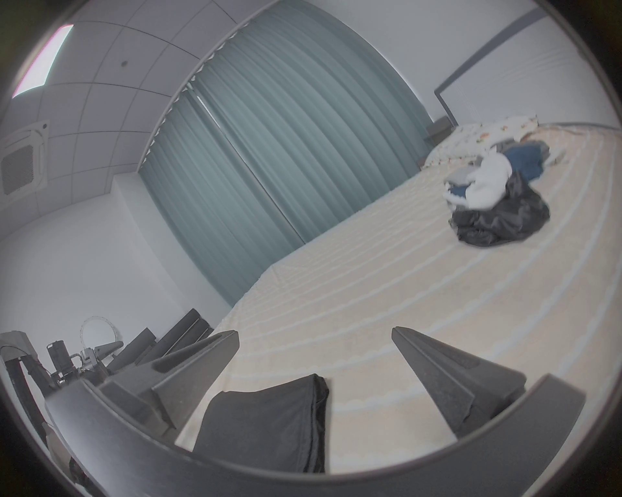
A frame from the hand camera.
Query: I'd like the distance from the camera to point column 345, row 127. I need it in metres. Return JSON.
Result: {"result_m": 1.258}
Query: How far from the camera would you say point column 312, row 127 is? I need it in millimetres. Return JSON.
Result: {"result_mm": 1305}
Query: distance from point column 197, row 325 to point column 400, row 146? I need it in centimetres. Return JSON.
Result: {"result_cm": 305.0}
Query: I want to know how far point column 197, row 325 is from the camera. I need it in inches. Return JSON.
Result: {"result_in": 72.6}
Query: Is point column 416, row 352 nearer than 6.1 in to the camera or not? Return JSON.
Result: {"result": true}
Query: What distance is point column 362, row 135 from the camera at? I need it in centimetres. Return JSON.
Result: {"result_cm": 126.3}
